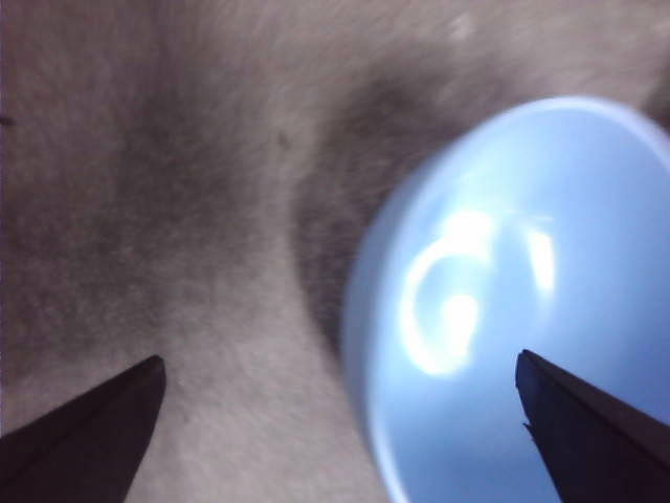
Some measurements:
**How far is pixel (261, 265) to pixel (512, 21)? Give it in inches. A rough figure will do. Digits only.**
5

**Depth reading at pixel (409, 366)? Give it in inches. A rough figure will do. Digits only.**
7

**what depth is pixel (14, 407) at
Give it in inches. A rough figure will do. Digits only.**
5

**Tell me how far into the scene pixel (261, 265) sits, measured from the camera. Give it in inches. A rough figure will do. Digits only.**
6

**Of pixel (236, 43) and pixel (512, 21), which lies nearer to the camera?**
pixel (236, 43)

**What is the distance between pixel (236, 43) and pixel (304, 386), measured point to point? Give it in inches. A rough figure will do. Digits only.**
4

